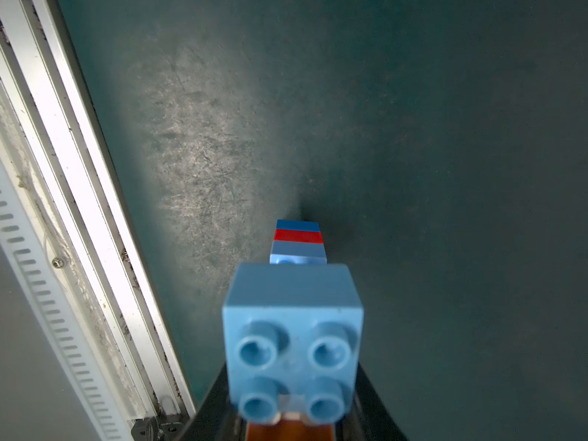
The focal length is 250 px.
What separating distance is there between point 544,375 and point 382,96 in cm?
33.8

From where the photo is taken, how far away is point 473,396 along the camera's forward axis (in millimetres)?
298

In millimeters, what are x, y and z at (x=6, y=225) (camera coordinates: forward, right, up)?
(228, -283, -4)

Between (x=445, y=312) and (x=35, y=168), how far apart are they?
417mm

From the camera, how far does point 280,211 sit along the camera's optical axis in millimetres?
232

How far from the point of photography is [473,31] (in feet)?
0.643

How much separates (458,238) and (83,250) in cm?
36.7

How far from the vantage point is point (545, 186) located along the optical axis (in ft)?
0.760

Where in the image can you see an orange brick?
(287, 431)

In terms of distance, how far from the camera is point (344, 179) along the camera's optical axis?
225 mm

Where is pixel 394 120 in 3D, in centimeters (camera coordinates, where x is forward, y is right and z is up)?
(21.2, 8.4, 7.8)

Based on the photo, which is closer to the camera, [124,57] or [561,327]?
[124,57]

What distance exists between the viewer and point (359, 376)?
0.257ft

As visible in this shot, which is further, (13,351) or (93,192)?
(13,351)

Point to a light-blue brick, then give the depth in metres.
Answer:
(292, 336), 0.060 metres

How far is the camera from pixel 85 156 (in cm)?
21.3

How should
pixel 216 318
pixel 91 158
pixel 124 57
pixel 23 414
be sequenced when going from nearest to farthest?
pixel 124 57
pixel 91 158
pixel 216 318
pixel 23 414

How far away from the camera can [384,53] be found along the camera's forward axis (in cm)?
19.8
